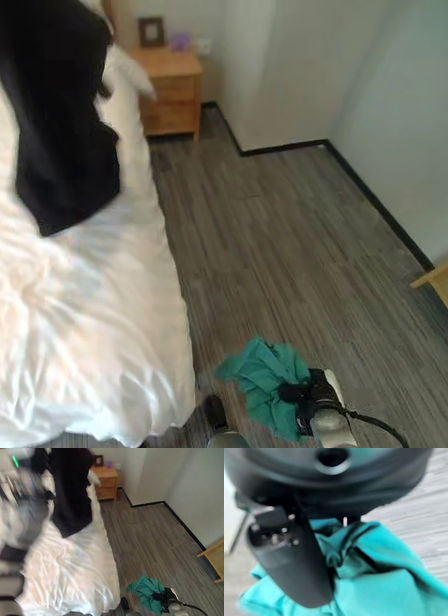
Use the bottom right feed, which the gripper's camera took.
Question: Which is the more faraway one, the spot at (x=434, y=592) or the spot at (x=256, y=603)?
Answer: The spot at (x=256, y=603), by depth.

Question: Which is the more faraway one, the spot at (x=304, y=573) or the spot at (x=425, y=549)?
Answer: The spot at (x=425, y=549), by depth.

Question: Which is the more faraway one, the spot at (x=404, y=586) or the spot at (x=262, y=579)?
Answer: The spot at (x=262, y=579), by depth.

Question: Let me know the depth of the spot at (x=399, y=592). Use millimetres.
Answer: Looks like 84 mm.

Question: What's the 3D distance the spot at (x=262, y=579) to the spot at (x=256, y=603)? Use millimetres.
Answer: Best guess: 23 mm.

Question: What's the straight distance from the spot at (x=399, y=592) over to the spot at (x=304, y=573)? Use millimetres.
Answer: Just about 77 mm.

